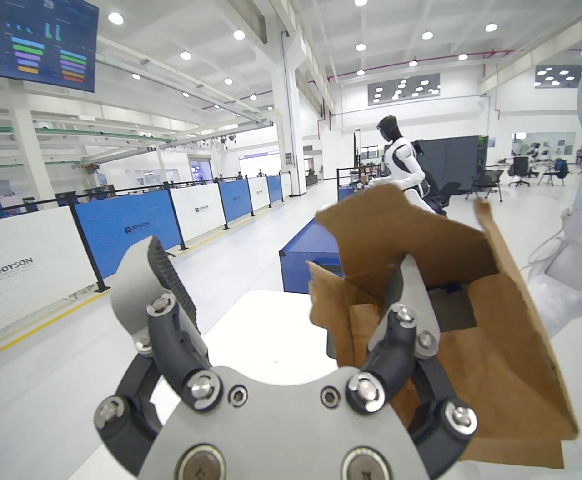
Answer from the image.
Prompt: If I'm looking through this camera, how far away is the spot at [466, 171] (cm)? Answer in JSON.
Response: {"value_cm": 412.7}

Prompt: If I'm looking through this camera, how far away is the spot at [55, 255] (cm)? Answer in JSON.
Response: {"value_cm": 211.9}

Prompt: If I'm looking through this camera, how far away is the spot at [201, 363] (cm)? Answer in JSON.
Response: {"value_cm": 7.2}

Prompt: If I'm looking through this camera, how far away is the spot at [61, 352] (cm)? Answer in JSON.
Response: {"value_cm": 157.0}

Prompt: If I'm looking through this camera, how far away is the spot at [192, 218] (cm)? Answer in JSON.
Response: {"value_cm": 386.6}

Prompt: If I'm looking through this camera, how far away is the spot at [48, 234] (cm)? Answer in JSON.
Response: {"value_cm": 205.8}

